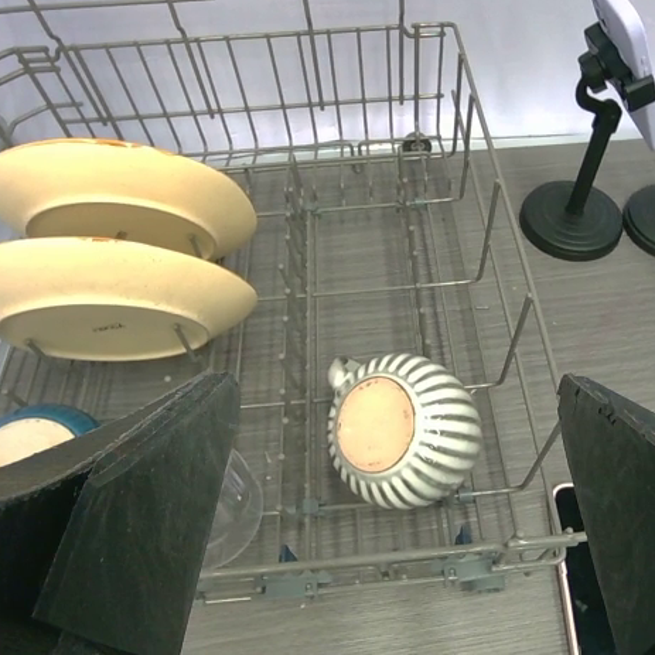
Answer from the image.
- Which half of the frame is the better place to drop a tool that must not touch the phone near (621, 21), right or left?
- Left.
- If the two vertical halves of the frame changed places, would the phone be found to the right of the centre line?
- No.
